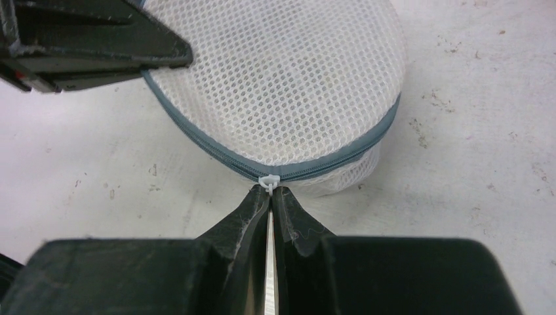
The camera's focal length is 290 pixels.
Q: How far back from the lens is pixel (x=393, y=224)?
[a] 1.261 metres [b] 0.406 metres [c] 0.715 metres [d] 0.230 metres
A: d
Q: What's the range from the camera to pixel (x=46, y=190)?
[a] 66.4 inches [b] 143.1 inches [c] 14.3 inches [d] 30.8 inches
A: c
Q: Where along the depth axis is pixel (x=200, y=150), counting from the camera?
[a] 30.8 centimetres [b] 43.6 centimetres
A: a
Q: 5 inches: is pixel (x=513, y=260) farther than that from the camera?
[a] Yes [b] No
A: a
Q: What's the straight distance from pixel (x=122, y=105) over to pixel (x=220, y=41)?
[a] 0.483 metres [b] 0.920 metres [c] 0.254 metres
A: c
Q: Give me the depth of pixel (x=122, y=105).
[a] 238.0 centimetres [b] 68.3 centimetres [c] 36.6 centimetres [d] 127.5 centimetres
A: c
